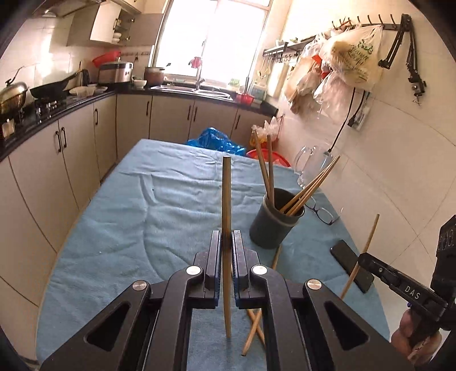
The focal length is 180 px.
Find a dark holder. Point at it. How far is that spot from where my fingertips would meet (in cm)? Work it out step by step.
Where the fingertips would meet: pixel (226, 236), depth ≈ 13.1 cm
Dark holder: pixel (271, 226), depth ≈ 30.4 cm
Forward = object depth − fingertip depth = 30.4 − 13.1 = 17.3 cm
Right of the fingertips ≈ 8.0 cm
Down from the fingertips ≈ 3.0 cm
Distance = √(forward² + right² + down²) = √(17.3² + 8.0² + 3.0²) = 19.3 cm
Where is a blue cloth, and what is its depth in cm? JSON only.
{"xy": [154, 213], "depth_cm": 33.5}
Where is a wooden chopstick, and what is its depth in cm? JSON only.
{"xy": [355, 271], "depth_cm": 16.4}
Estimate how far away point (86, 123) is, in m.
0.84
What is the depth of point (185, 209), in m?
0.37
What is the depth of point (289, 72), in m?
1.15
